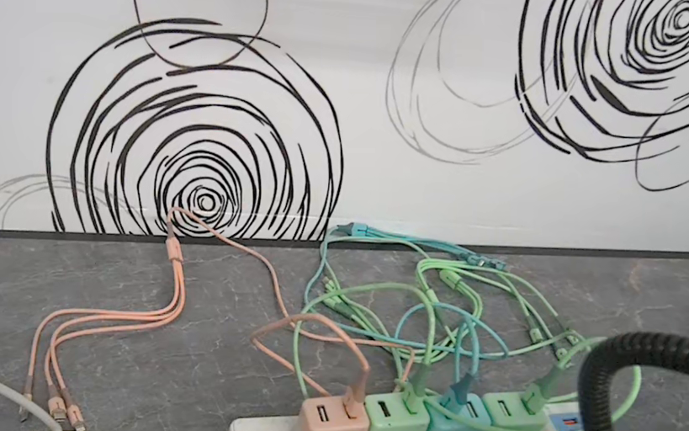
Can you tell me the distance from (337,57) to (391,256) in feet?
0.670

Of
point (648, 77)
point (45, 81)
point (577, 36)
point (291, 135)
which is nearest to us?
point (45, 81)

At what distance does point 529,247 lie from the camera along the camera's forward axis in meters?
0.760

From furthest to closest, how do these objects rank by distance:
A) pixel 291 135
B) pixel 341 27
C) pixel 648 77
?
pixel 648 77 → pixel 291 135 → pixel 341 27

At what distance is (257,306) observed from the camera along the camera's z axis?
52.4 centimetres

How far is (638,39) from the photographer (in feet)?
2.213

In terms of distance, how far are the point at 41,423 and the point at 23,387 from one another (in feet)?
0.126

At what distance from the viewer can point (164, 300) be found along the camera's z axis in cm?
49.6

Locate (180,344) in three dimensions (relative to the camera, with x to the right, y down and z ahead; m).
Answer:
(-0.142, 0.104, 0.459)

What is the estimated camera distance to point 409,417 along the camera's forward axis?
1.187ft

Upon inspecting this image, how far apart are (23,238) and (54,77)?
148mm

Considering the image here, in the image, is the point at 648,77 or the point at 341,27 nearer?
the point at 341,27

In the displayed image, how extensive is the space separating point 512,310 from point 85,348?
43.0cm

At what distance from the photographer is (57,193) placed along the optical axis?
21.97 inches

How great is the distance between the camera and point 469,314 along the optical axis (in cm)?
59.5

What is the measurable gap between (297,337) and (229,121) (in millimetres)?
225

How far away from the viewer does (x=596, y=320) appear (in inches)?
25.37

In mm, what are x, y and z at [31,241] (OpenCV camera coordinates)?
(-311, 22, 517)

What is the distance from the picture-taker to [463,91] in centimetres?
64.7

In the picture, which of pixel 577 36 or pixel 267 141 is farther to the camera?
pixel 577 36

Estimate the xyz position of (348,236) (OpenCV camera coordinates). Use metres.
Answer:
(0.000, 0.026, 0.652)

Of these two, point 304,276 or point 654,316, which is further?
point 654,316

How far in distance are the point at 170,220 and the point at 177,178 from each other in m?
0.046
